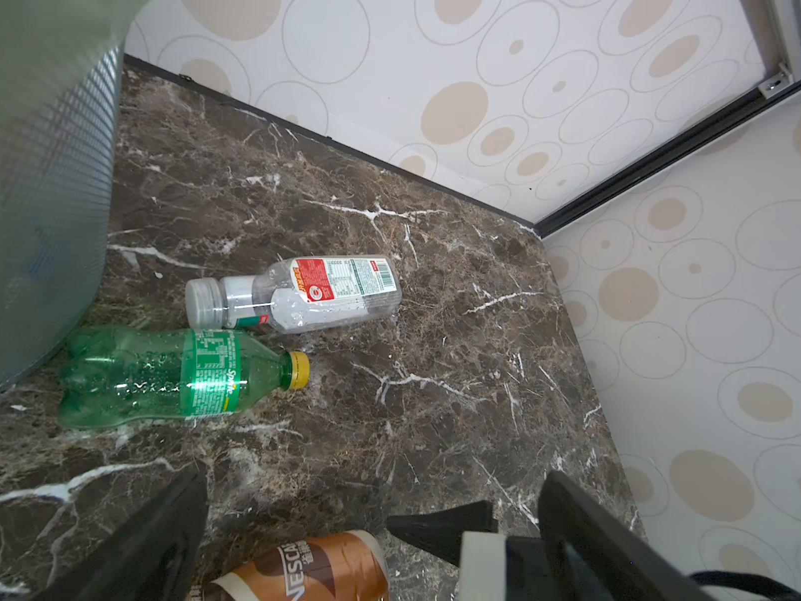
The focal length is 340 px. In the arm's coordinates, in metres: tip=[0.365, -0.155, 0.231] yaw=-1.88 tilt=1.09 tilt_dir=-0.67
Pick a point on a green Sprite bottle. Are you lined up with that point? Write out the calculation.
Green Sprite bottle: pixel (164, 377)
Spot straight below the gripper: (207, 498)
Error right in the picture ≈ -0.053 m
Error up in the picture ≈ 0.063 m
Picture right, in the arm's axes = (cos(yaw), sin(yaw)) = (cos(-1.88), sin(-1.88)) = (-0.304, -0.953)
Picture up, in the arm's axes = (-sin(yaw), cos(yaw)) = (0.953, -0.304)
Move = error right * picture right + error up * picture up = -0.053 * (-0.304, -0.953) + 0.063 * (0.953, -0.304) = (0.076, 0.031) m
Goal = tip + move = (0.365, -0.155) + (0.076, 0.031) = (0.441, -0.124) m
Distance to move = sqrt(0.076^2 + 0.031^2) = 0.082 m
Lined up (within 0.02 m)? 0.082 >= 0.02, so no
